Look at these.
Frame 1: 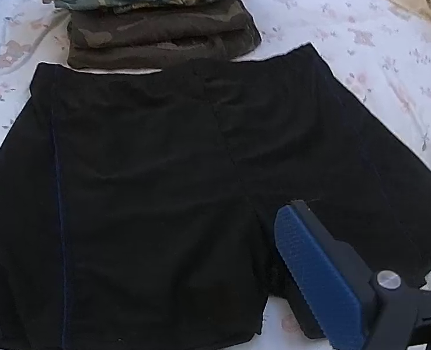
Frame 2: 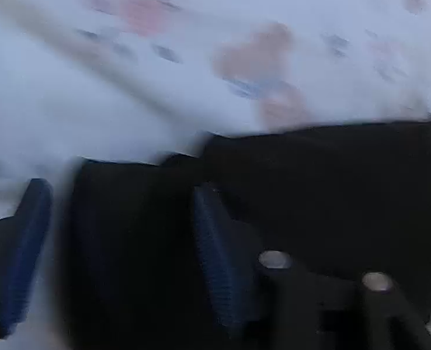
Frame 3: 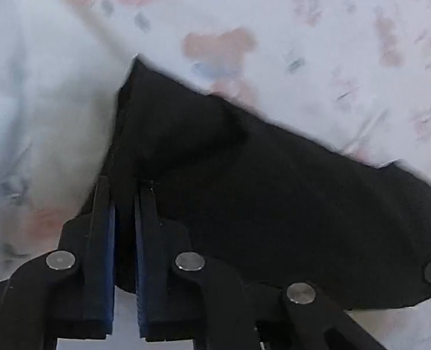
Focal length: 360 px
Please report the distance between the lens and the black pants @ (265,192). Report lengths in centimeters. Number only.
18.6
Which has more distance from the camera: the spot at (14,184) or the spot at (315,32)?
spot at (315,32)
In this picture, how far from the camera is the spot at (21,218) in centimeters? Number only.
13.4
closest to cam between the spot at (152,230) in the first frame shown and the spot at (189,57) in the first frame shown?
spot at (152,230) in the first frame shown
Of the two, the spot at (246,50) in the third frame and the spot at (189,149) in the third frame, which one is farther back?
spot at (246,50) in the third frame
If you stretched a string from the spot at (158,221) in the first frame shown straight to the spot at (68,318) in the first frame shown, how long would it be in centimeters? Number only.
11.4
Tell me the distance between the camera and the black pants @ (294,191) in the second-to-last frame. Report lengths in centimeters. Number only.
15.2
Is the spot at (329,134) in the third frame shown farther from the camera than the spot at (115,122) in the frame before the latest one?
Yep
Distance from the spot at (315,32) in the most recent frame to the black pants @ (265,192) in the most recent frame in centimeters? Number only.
14.5
